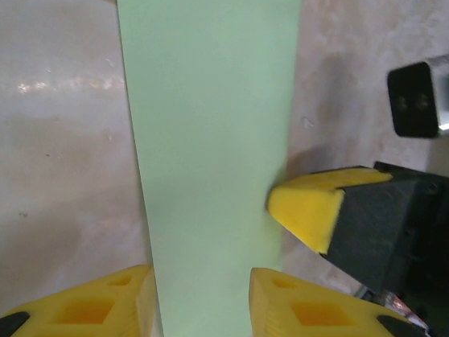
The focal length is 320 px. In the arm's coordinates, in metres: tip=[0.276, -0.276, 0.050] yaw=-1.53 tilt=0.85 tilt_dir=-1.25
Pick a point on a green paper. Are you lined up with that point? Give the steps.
Green paper: pixel (209, 37)
Where the gripper would land if it went straight down: (132, 243)
Gap right in the picture ≈ 0.037 m
Gap up in the picture ≈ 0.076 m
Picture right, in the arm's axes = (cos(yaw), sin(yaw)) = (cos(-1.53), sin(-1.53)) = (0.041, -0.999)
Picture up, in the arm's axes = (-sin(yaw), cos(yaw)) = (0.999, 0.041)
Move = gap right × picture right + gap up × picture up = 0.037 × (0.041, -0.999) + 0.076 × (0.999, 0.041) = (0.077, -0.034) m
Target = tip + move = (0.276, -0.276) + (0.077, -0.034) = (0.353, -0.310) m
Length of the move = √(0.077² + (-0.034)²) = 0.084 m
Lined up (within 0.02 m)? 0.084 ≥ 0.02, so no
